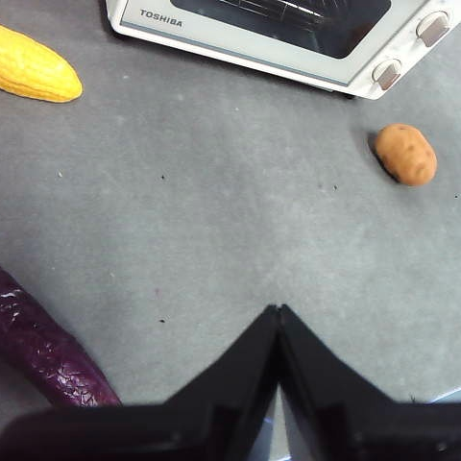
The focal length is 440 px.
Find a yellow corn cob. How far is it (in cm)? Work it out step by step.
Location: (2, 57)
Edge pixels: (5, 89), (28, 37)
Size in pixels = √((28 - 5)² + (89 - 37)²) = 57 px
Real size ≈ 4.5 cm
Distance = focal length · real size / size in pixels = 440 · 4.5 / 57 = 34.7 cm
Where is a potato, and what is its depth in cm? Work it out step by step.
Location: (405, 153)
Edge pixels: (387, 125), (425, 183)
Size in pixels = √((425 - 387)² + (183 - 125)²) = 69 px
Real size ≈ 9.1 cm
Distance = focal length · real size / size in pixels = 440 · 9.1 / 69 = 58.0 cm
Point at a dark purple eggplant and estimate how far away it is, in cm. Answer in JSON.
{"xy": [2, 314], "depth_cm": 25.1}
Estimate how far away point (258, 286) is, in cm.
40.5
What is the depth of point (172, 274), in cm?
36.5
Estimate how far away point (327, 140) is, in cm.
55.9
